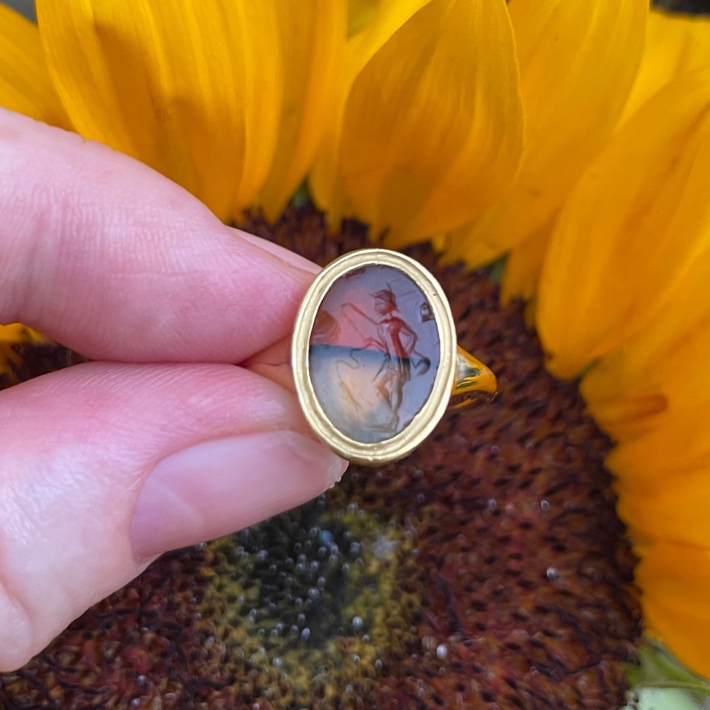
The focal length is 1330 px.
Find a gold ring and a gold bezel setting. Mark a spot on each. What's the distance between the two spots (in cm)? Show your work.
Gold ring: at (378, 357), depth ≈ 10.7 cm
Gold bezel setting: at (440, 378), depth ≈ 10.6 cm
Offset in the image plane ≈ 0.5 cm
Depth offset = 10.7 − 10.6 = 0.1 cm
Total distance = √(offset in the image plane² + depth offset²) = √(0.5² + 0.1²) = 0.5 cm
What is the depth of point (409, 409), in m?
0.106
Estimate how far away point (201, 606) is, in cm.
12.5
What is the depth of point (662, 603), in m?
0.121
